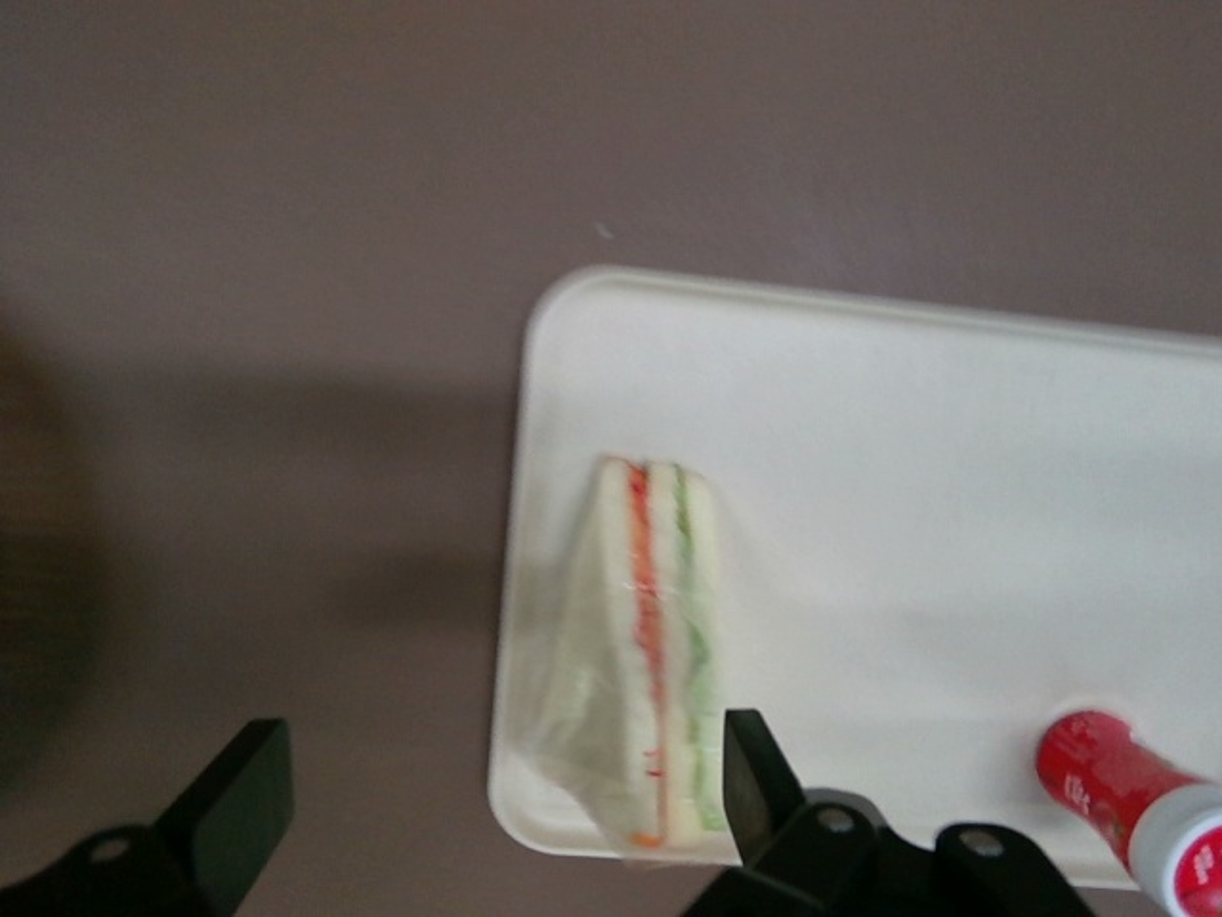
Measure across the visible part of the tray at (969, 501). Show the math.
Physical span ≈ 23.4 cm
Opposite edges: (854, 790), (883, 300)
Span in pixels = √((883 - 854)² + (790 - 300)²) = 491 px
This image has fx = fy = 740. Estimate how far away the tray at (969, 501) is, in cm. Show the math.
Distance = focal length × physical span / span in pixels = 740 × 23.4 / 491 = 35.3 cm
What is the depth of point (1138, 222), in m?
0.328
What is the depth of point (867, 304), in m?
0.326
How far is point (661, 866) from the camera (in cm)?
36.3
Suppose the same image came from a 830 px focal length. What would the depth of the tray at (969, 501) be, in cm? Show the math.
Distance = focal length × physical span / span in pixels = 830 × 23.4 / 491 = 39.6 cm
